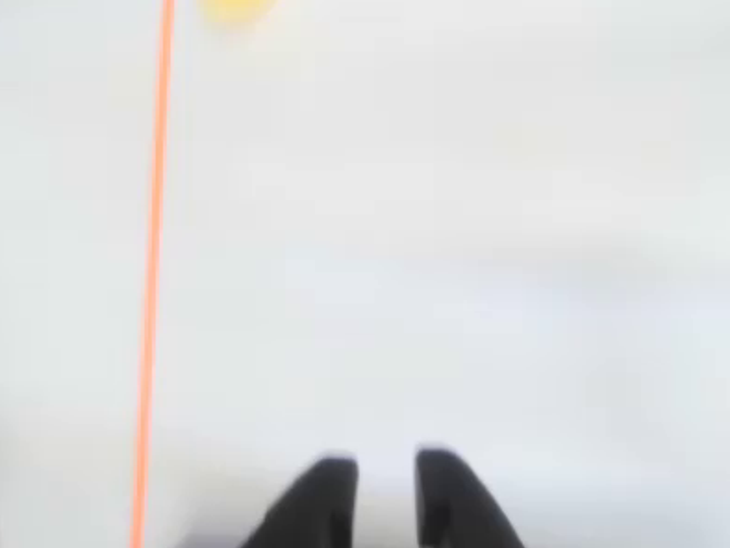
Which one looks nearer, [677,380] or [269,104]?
[677,380]

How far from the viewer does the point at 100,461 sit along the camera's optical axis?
0.341 metres

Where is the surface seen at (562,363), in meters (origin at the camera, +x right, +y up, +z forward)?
(0.074, -0.034, 0.253)

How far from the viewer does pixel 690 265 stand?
24.0 centimetres

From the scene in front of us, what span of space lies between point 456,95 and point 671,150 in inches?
3.34

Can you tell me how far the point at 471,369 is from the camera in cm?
26.7

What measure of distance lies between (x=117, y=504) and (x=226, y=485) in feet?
0.240

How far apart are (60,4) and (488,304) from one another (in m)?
0.319

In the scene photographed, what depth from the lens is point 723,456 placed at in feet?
0.759

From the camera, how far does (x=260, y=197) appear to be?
31.6cm

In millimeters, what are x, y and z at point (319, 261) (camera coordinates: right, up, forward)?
(-21, 6, 300)

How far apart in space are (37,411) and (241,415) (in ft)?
0.482

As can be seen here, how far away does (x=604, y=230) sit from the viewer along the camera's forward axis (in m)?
0.252

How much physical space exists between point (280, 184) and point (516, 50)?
12.0 centimetres

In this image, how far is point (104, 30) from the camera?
0.365 meters

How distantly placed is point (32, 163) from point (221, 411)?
20.6cm

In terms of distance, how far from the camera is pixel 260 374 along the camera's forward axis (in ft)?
1.004

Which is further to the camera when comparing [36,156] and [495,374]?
[36,156]

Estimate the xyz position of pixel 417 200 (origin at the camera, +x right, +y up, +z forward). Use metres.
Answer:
(0.023, 0.032, 0.283)

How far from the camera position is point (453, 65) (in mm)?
281

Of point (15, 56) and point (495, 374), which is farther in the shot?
point (15, 56)
